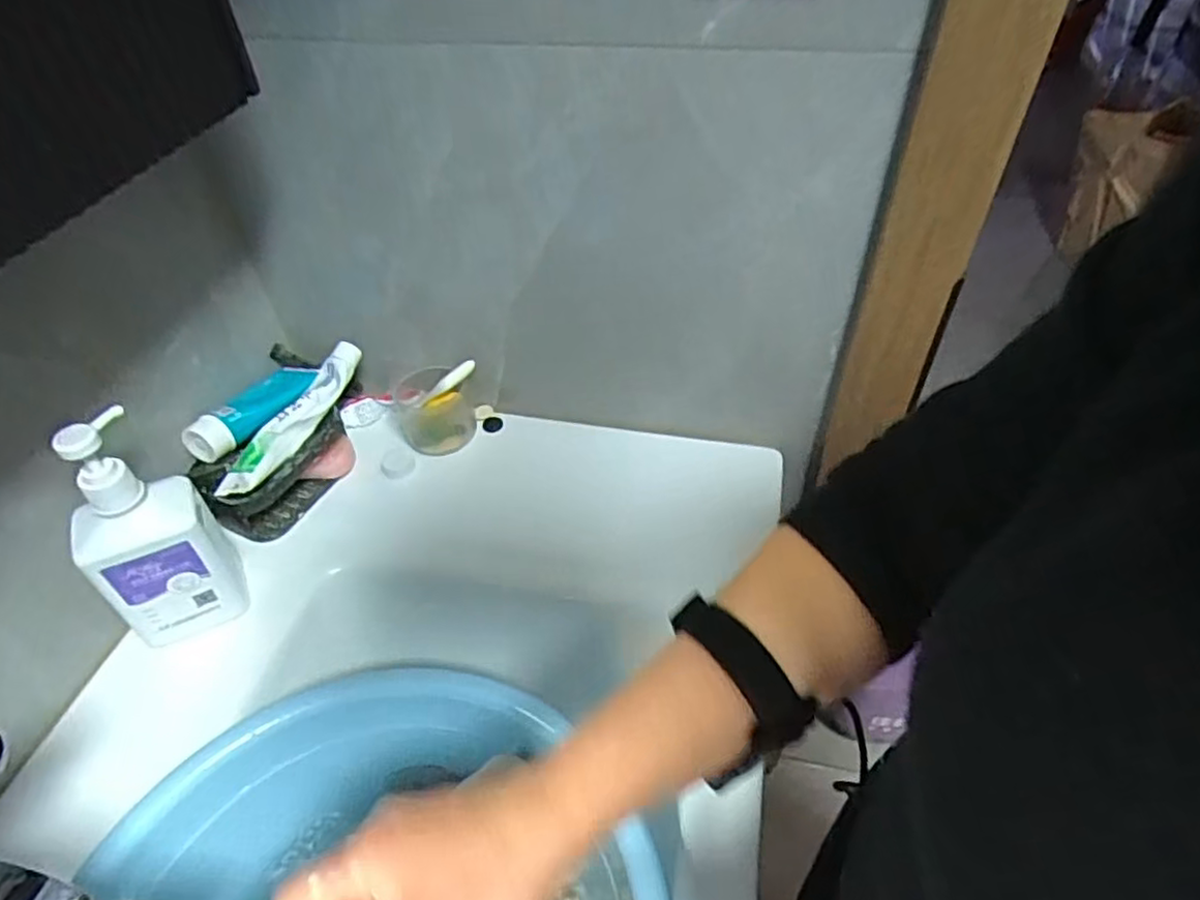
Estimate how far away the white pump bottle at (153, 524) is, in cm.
51.0
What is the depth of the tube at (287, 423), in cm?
63.2
